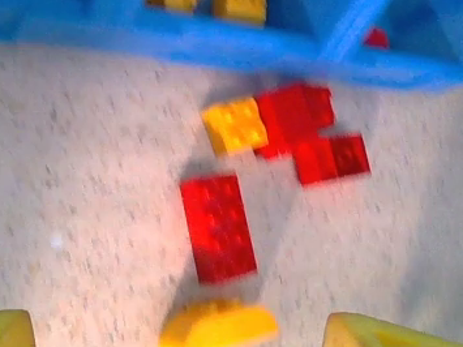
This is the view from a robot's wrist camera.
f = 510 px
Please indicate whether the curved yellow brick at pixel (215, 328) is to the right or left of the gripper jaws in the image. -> right
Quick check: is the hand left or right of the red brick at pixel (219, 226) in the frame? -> left
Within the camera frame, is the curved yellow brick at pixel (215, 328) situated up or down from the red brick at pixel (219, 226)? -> down
